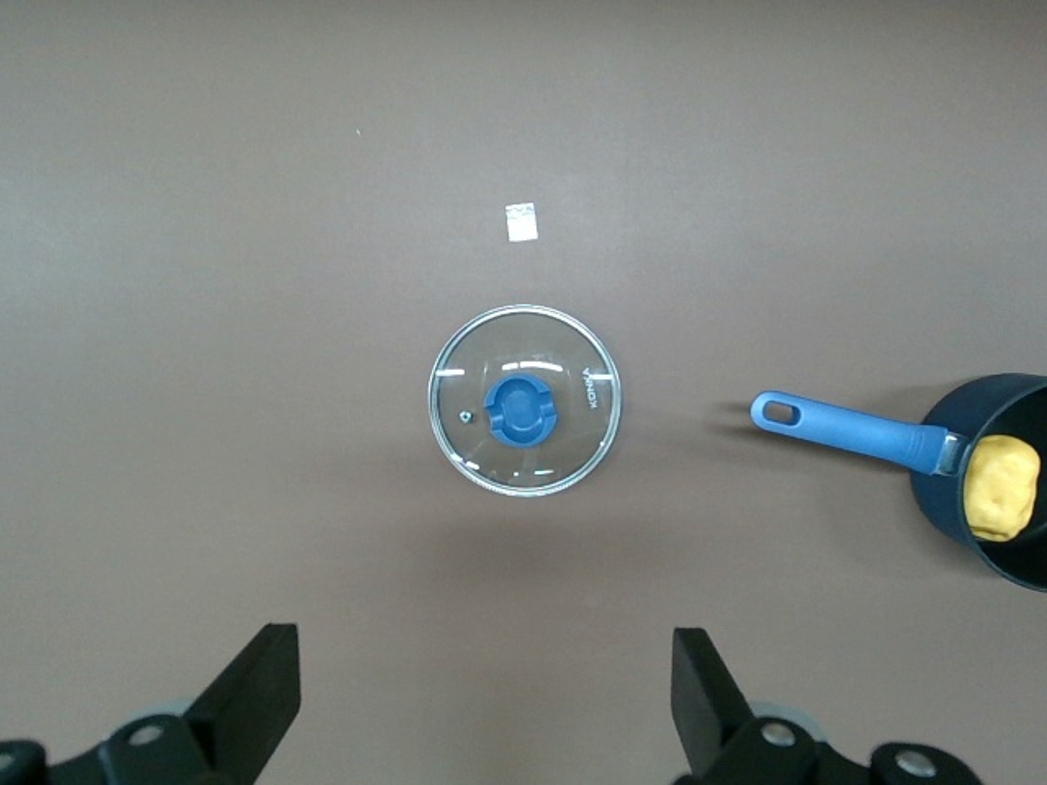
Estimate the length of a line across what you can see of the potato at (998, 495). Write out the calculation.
Real span ≈ 8.6 cm
Opposite edges: (993, 539), (1007, 436)
Apparent span = sqrt((1007 - 993)^2 + (539 - 436)^2) = 104 px
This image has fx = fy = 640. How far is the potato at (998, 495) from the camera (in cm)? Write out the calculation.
Depth = focal length * real span / apparent span = 640 * 8.6 / 104 = 52.9 cm
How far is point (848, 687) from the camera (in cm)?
58.7
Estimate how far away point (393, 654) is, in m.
0.605
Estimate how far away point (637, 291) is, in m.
0.551
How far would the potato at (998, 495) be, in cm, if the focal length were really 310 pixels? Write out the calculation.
Depth = focal length * real span / apparent span = 310 * 8.6 / 104 = 25.6 cm
